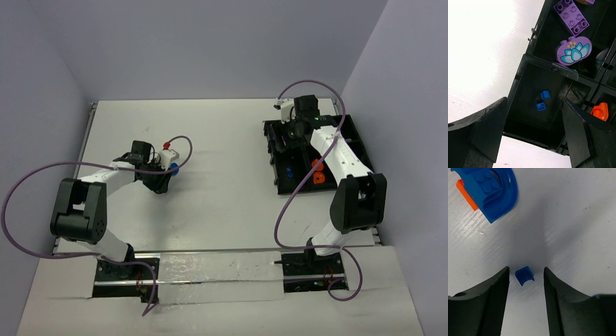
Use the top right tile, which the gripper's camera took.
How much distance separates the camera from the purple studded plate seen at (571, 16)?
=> It's about 9.1in away.
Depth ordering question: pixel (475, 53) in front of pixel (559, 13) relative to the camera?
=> No.
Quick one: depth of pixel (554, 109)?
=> Maybe 11.8in.
